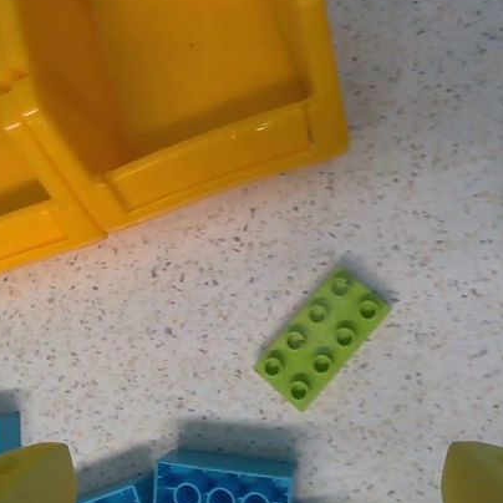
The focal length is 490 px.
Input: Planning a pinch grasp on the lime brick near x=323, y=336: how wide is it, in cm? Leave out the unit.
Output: 3.2
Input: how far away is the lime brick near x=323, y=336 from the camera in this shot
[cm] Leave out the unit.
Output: 22.5
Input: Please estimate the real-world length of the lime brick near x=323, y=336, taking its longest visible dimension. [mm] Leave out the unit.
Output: 64
